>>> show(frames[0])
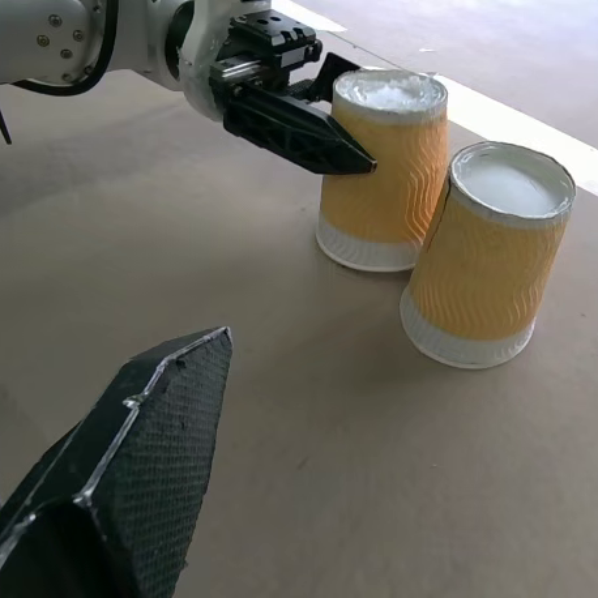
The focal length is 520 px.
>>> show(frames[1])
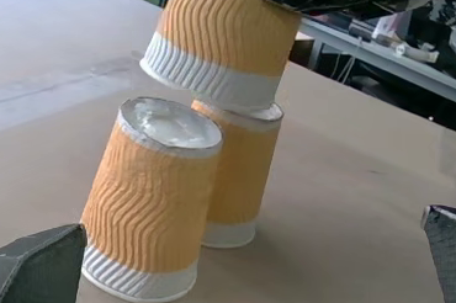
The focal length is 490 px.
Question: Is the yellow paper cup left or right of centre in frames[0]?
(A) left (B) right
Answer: (B)

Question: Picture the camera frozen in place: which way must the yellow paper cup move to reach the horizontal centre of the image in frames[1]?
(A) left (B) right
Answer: (B)

